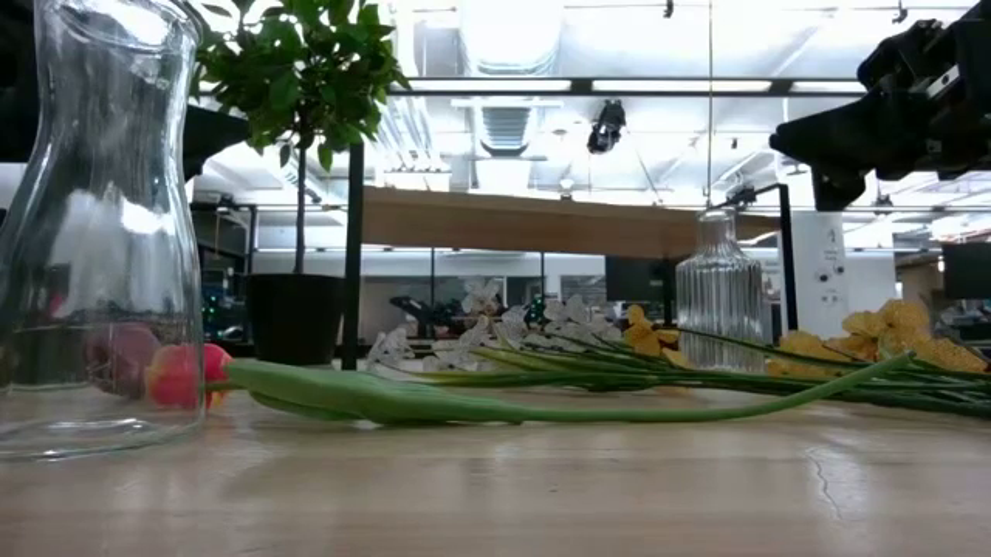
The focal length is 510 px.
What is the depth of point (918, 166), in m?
0.388
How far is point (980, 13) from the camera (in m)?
0.396
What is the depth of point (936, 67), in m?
0.379
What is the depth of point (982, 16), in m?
0.395
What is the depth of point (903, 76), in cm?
39.7
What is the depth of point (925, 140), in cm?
35.9
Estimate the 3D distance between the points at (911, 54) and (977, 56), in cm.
9.1
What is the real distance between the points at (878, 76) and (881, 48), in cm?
2.2
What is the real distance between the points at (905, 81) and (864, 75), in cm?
4.0
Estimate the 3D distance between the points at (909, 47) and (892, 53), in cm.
1.2
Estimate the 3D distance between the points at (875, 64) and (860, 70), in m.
0.016
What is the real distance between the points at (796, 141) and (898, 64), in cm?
10.2
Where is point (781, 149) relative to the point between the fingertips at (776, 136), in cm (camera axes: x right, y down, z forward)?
0.7, 0.9, 0.5
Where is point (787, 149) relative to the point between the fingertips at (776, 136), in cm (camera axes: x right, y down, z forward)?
1.0, 0.9, 0.2
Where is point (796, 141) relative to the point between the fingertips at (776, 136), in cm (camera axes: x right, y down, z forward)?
1.0, 0.6, -1.0
